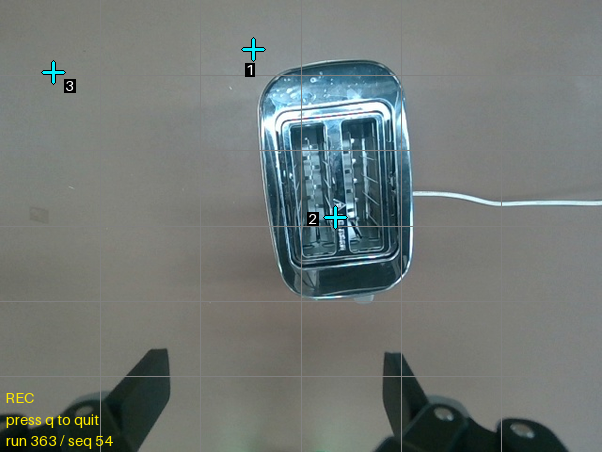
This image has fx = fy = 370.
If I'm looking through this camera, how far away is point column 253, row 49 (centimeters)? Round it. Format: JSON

{"answer_cm": 52}

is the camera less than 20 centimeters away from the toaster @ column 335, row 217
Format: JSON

{"answer": false}

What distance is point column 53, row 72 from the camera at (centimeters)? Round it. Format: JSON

{"answer_cm": 53}

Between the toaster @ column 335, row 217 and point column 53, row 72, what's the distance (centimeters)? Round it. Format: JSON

{"answer_cm": 48}

